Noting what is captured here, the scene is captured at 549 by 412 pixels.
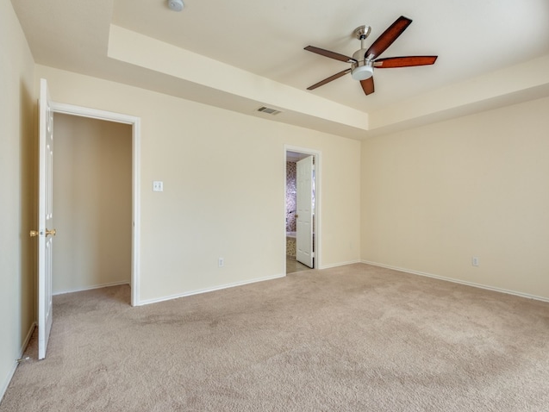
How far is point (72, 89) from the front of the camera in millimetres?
2612

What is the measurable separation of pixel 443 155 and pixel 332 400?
12.6 feet

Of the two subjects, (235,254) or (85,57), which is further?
(235,254)

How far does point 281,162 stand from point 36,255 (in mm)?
3062

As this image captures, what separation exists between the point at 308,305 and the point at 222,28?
2894mm

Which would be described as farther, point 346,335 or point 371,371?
point 346,335

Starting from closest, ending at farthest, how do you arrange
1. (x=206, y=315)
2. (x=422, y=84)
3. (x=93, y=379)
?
1. (x=93, y=379)
2. (x=206, y=315)
3. (x=422, y=84)

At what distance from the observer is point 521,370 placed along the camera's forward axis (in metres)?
1.81

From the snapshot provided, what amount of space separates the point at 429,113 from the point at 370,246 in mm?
2523

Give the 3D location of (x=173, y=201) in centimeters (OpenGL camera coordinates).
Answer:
(-121, 6, -319)

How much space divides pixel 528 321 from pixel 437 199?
1958 mm

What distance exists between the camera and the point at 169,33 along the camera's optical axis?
2.44 meters

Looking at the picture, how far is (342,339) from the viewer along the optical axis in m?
2.22

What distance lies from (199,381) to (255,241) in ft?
7.51

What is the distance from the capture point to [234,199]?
12.0 ft

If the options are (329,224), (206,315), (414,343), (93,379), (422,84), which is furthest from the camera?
(329,224)

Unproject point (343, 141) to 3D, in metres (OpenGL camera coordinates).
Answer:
(1.30, 1.21, -4.99)

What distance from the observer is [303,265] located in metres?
5.02

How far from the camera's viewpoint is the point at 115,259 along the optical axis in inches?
148

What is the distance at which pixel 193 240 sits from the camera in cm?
334

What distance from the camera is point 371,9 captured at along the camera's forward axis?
213cm

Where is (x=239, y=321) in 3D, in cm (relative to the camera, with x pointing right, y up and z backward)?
(-34, -111, -254)

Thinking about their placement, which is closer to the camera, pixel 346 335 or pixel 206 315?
pixel 346 335
